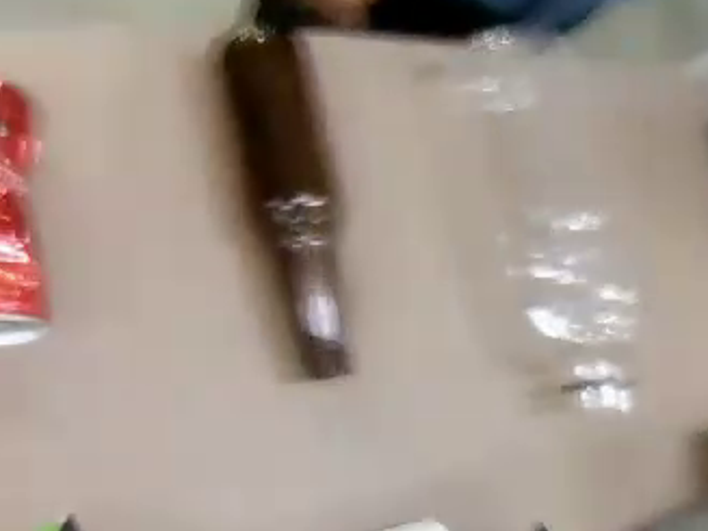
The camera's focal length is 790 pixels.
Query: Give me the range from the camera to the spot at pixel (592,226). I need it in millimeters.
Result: 551 mm.
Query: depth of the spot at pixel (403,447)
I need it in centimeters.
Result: 44.6 cm.
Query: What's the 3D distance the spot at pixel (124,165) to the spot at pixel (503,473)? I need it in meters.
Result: 0.290 m.
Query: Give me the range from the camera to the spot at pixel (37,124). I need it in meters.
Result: 0.410 m.
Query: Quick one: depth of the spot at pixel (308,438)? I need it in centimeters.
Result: 42.5 cm.
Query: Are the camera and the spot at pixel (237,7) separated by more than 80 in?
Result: No.
